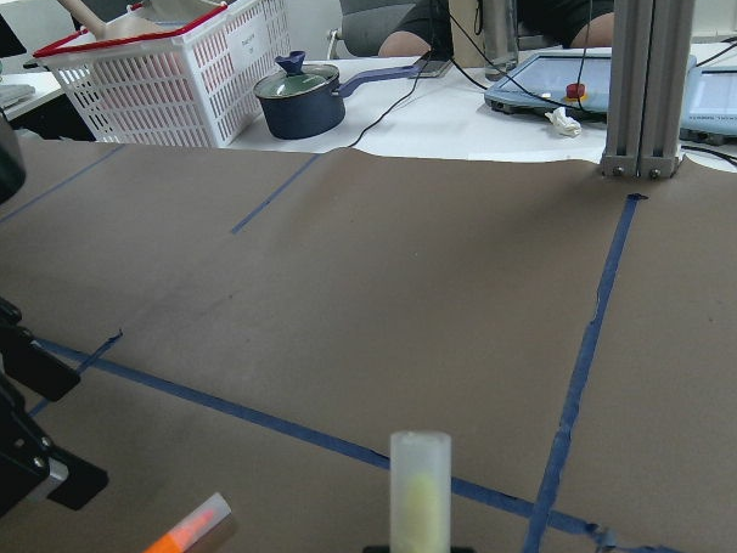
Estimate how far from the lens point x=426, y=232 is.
0.568 metres.
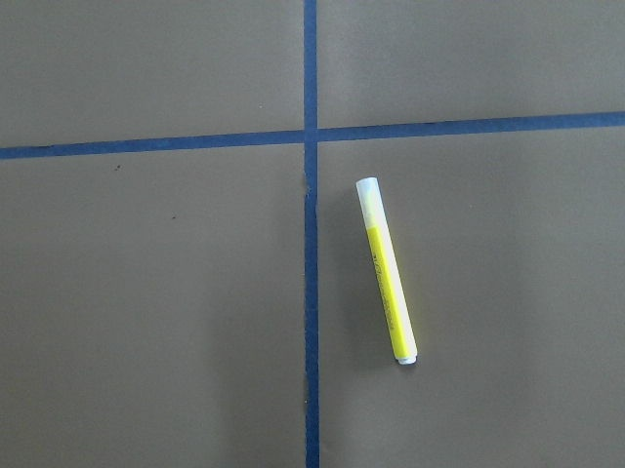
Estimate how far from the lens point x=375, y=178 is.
0.325 metres.
